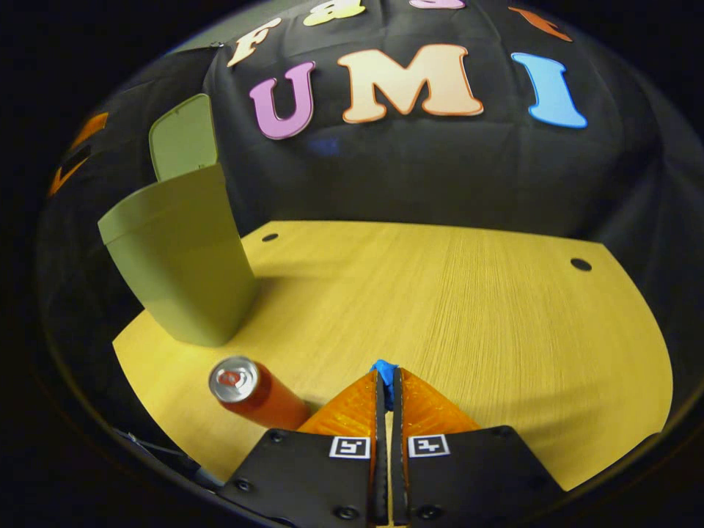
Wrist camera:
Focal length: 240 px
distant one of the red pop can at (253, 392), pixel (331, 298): pixel (331, 298)
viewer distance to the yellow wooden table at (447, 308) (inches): 13.8
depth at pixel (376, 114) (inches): 19.9
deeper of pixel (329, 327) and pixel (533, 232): pixel (533, 232)
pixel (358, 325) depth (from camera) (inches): 14.1
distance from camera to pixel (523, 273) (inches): 14.8
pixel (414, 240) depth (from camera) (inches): 22.3
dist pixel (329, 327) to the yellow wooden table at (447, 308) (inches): 7.7
